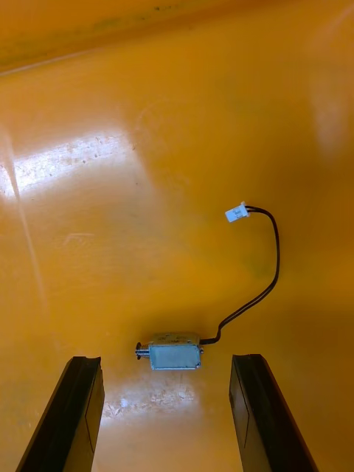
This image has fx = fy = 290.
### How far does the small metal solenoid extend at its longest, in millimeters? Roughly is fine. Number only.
29

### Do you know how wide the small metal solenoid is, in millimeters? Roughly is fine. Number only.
14

